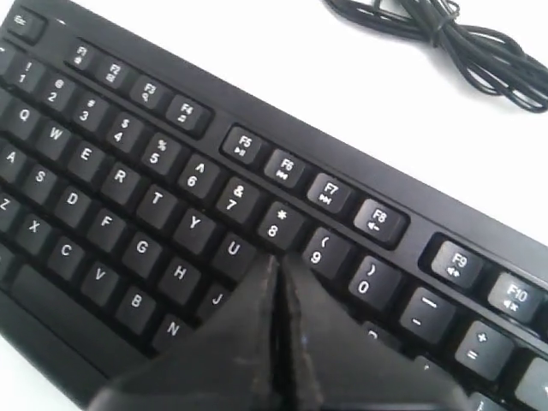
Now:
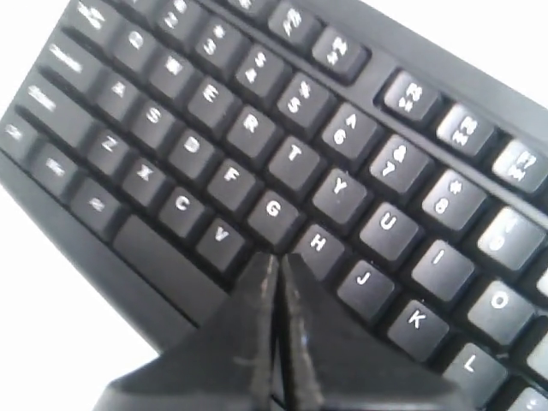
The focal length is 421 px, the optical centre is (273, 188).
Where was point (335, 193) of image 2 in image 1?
[191, 228]
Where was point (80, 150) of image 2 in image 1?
out of view
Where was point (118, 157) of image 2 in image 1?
[10, 216]
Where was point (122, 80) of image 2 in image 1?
[12, 148]
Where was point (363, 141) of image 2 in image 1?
[209, 183]
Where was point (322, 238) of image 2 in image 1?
[183, 268]
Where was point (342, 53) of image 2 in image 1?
[189, 114]
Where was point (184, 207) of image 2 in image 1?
[67, 254]
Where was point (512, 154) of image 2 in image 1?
[320, 184]
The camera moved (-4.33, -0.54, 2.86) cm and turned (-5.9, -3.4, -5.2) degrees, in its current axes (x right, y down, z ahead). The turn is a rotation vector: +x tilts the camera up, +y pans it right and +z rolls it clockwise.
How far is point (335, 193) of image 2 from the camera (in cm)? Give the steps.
Match in image 1: (191, 228)
Lens distortion: small
Without the rotation = (191, 228) rotated by (5.9, 3.4, 5.2) degrees = (216, 178)
Parallax in x = 216 − 335 = -119 px
Pixels from centre = 216 − 273 = -57 px
Depth = (focal length × move right − pixels from centre × move ahead) / parallax = (421 × (-4.33) − (-57) × 2.86) / (-119) = (-1822.93 − (-163.02)) / (-119) = -1659.91 / (-119) = 13.9 cm
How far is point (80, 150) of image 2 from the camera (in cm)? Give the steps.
Match in image 1: out of view, so can't triangulate
Depth ≈ 16.8 cm
